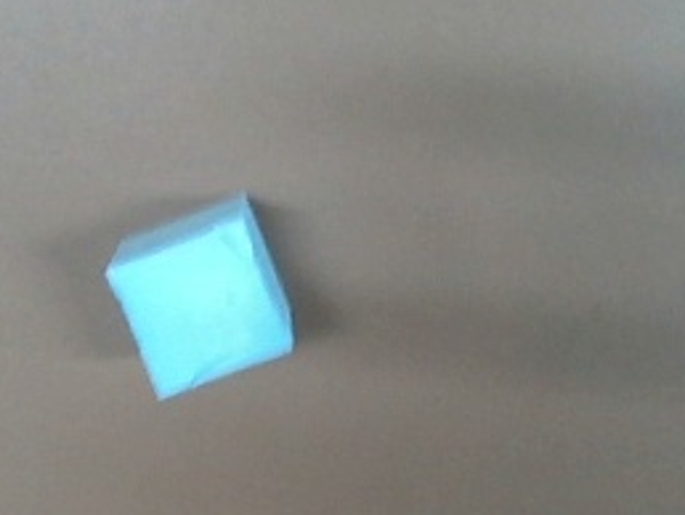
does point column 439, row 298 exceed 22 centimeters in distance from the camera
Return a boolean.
True
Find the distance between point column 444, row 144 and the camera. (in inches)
Around 18.3 inches.
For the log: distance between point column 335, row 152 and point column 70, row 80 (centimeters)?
Around 12.1 centimeters.
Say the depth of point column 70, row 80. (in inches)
Around 17.5 inches.
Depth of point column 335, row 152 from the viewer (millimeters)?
Around 462 millimeters.
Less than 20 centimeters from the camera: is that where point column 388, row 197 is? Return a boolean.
False
